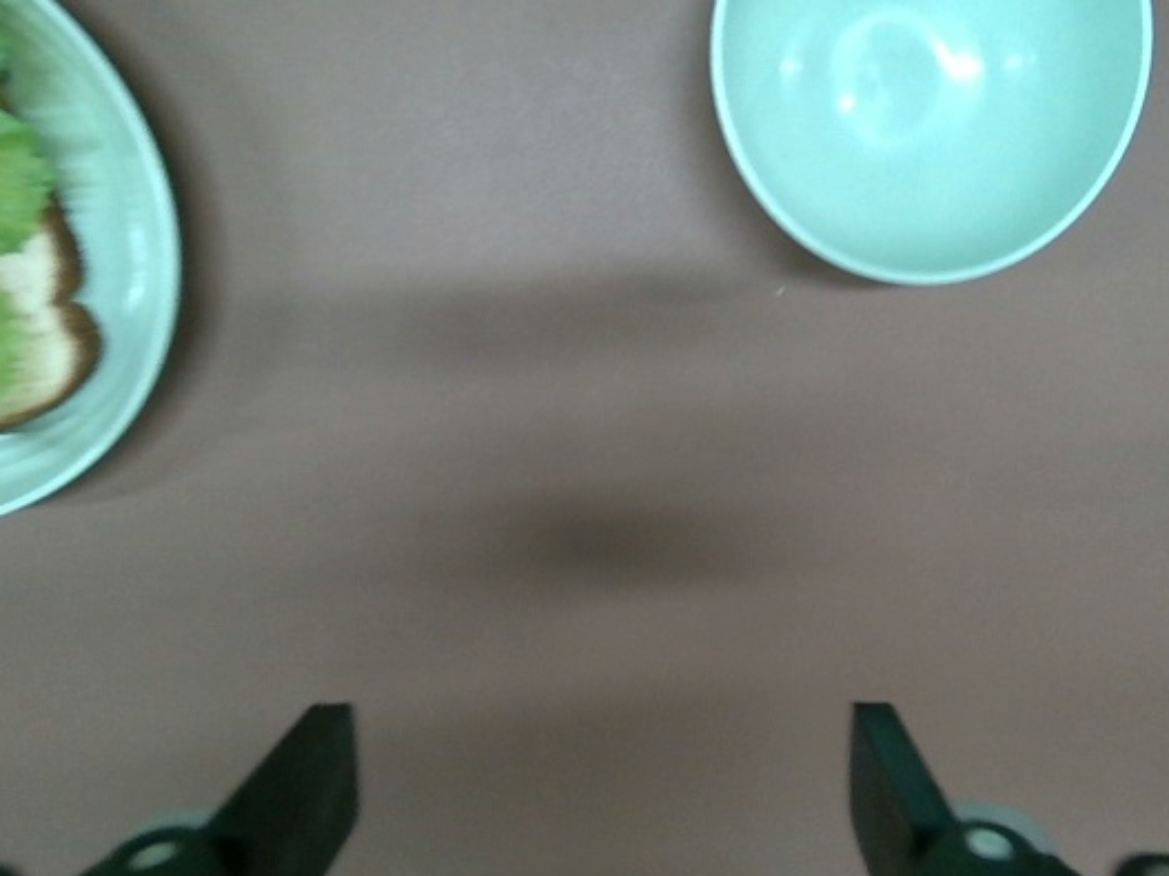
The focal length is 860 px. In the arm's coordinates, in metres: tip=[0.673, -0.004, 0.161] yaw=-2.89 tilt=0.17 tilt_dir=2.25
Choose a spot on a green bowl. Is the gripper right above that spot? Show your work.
Green bowl: at (930, 25)
Spot straight below the gripper: (600, 460)
Error right in the image ≈ 0.117 m
Error up in the image ≈ 0.152 m
Image right, in the arm's axes = (cos(yaw), sin(yaw)) = (cos(-2.89), sin(-2.89)) = (-0.969, -0.249)
Image up, in the arm's axes = (-sin(yaw), cos(yaw)) = (0.249, -0.969)
Move = error right × image right + error up × image up = 0.117 × (-0.969, -0.249) + 0.152 × (0.249, -0.969) = (-0.076, -0.176) m
Target = tip + move = (0.673, -0.004) + (-0.076, -0.176) = (0.597, -0.180) m
Distance to move = √((-0.076)² + (-0.176)²) = 0.192 m
Lined up (within 0.02 m)? 0.192 ≥ 0.02, so no
